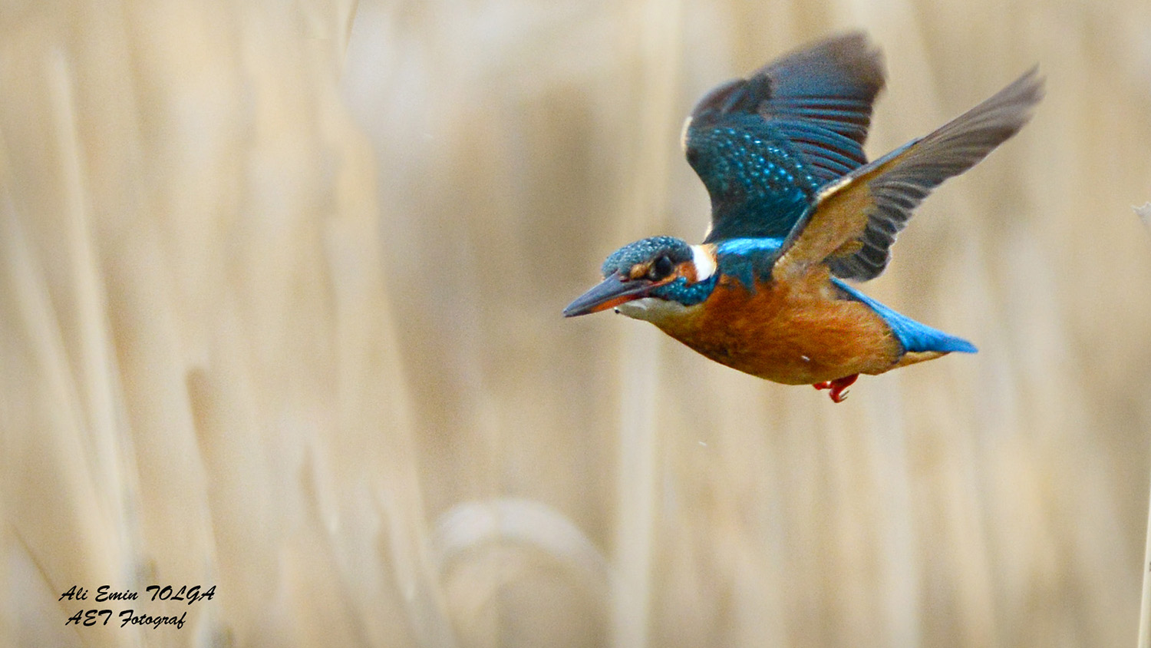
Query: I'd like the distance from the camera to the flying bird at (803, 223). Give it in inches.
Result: Roughly 17.7 in.
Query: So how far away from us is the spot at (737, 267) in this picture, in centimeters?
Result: Roughly 48.3 cm.
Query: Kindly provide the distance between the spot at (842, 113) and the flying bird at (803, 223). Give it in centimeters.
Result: Roughly 17.6 cm.
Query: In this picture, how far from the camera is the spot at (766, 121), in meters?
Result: Roughly 0.649 m.
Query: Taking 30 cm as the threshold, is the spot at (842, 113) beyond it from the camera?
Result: Yes.
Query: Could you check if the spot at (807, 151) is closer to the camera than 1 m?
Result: Yes.
